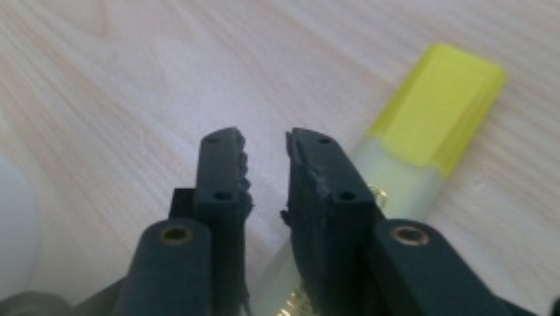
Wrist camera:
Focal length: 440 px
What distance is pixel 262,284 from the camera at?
Seen from the camera, pixel 262,284 lies at a depth of 9.2 cm.

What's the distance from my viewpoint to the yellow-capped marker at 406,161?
In camera coordinates, the yellow-capped marker at 406,161 has a depth of 12.9 cm.

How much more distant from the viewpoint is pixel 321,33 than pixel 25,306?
Measured from the camera, pixel 321,33 sits behind pixel 25,306 by 10.4 cm.

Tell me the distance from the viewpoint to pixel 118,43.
Pixel 118,43 lies at roughly 16.5 cm from the camera.

